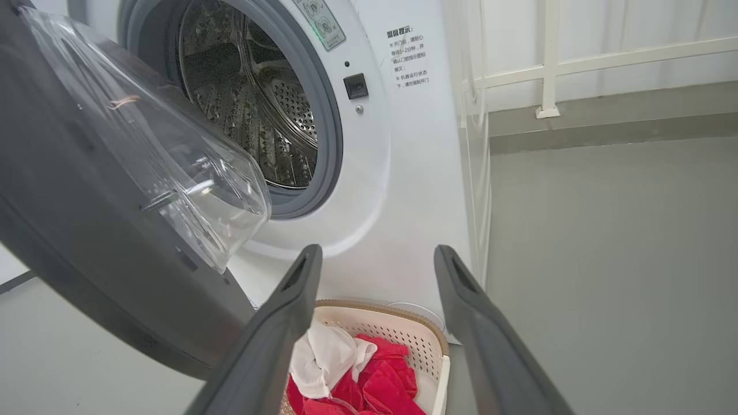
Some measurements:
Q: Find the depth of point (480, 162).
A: 18.2 inches
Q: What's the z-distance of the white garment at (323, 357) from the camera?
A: 16.9 inches
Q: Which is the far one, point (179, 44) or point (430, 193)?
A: point (179, 44)
